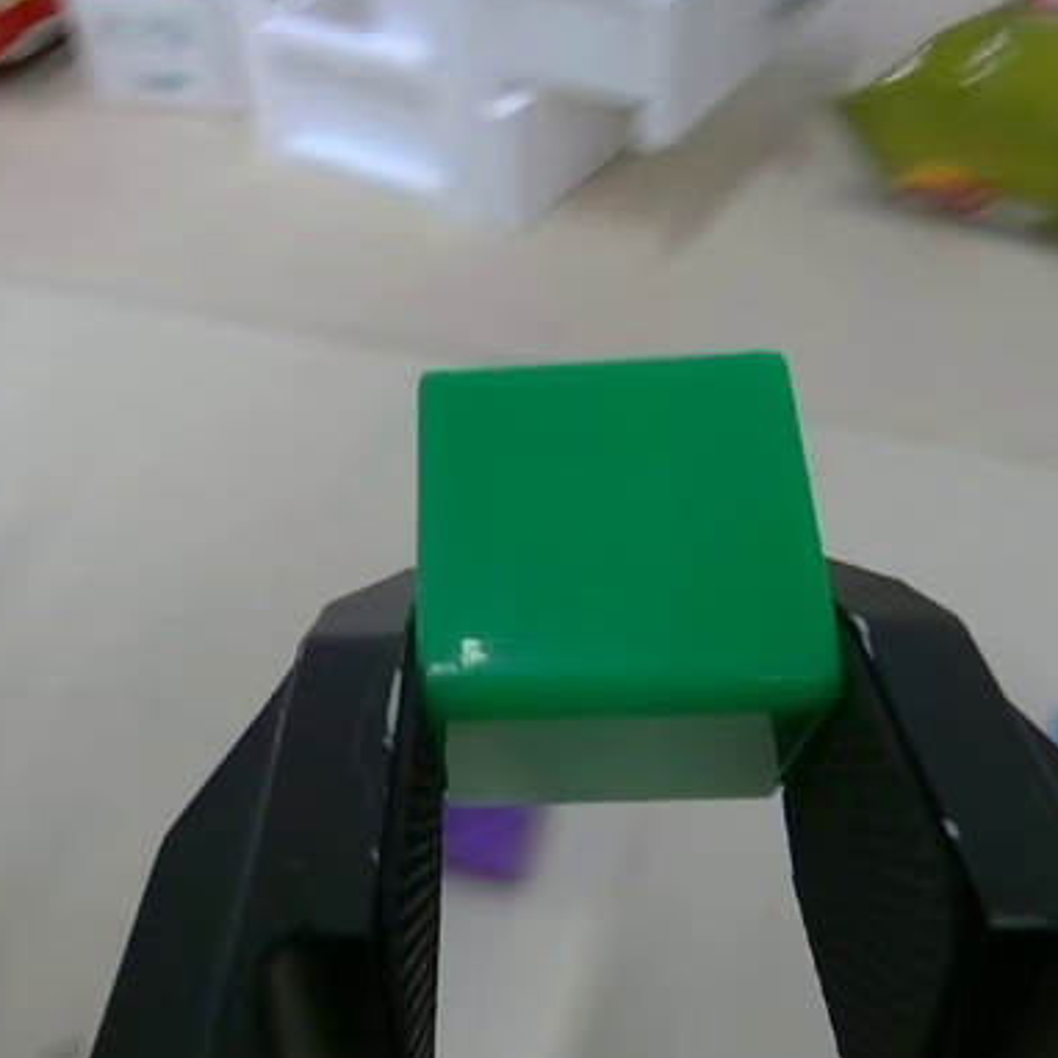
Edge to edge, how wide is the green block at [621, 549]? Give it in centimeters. roughly 3.0 centimeters
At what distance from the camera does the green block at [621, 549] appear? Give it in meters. roughly 0.081 meters
